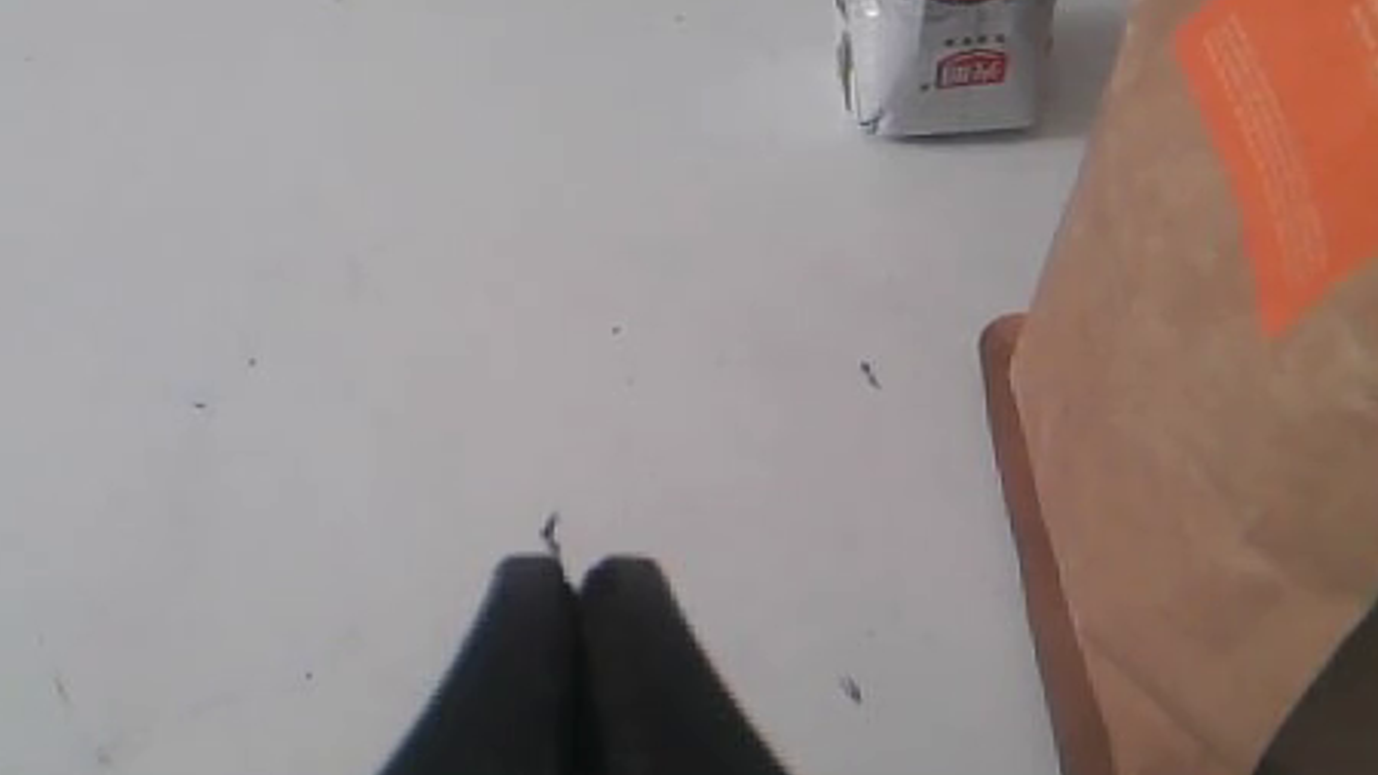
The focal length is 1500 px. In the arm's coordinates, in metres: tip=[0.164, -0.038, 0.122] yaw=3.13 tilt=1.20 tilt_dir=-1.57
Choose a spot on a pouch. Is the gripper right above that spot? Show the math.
Pouch: at (1330, 304)
Where the gripper would land: below the picture
Gap right in the picture ≈ 0.086 m
Gap up in the picture ≈ 0.059 m
Picture right, in the arm's axes = (cos(yaw), sin(yaw)) = (cos(3.13), sin(3.13)) = (-1.000, 0.012)
Picture up, in the arm's axes = (-sin(yaw), cos(yaw)) = (-0.012, -1.000)
Move = gap right × picture right + gap up × picture up = 0.086 × (-1.000, 0.012) + 0.059 × (-0.012, -1.000) = (-0.087, -0.058) m
Goal = tip + move = (0.164, -0.038) + (-0.087, -0.058) = (0.077, -0.096) m
Distance to move = √((-0.087)² + (-0.058)²) = 0.105 m
Lined up (within 0.02 m)? 0.105 ≥ 0.02, so no
